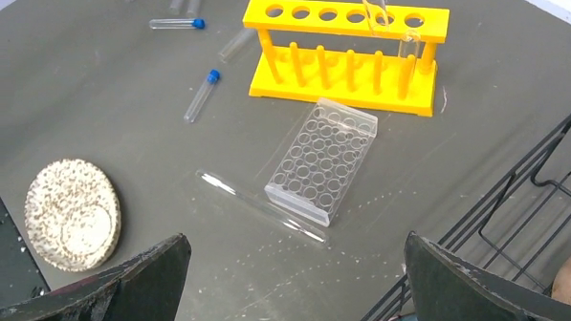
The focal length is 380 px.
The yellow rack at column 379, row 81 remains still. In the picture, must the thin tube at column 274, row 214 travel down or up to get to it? Up.
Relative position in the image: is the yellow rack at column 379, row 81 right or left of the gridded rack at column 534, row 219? Left.
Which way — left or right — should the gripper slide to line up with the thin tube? Left.
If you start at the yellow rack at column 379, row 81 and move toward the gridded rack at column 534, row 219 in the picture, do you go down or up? Down.
